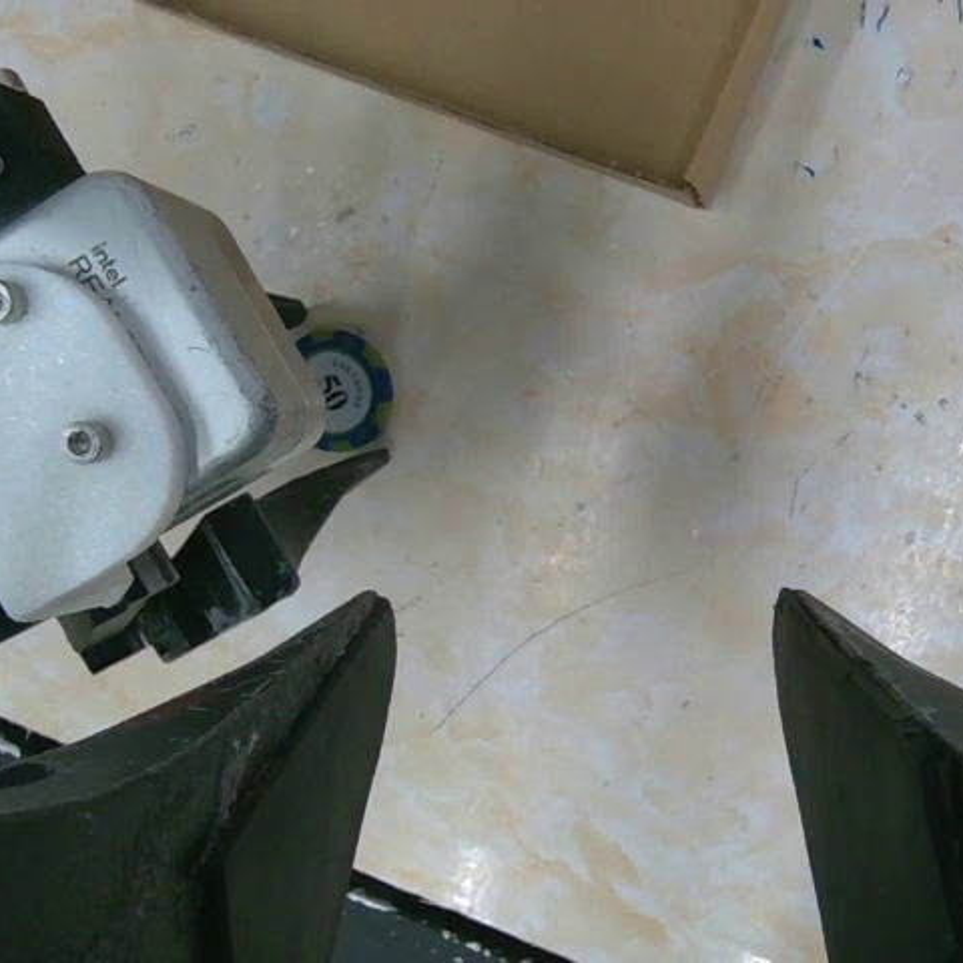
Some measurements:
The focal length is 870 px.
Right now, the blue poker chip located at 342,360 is 17 cm from the gripper tips.
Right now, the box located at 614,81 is 17 cm from the gripper tips.
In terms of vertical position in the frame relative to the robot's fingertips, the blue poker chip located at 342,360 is further up.
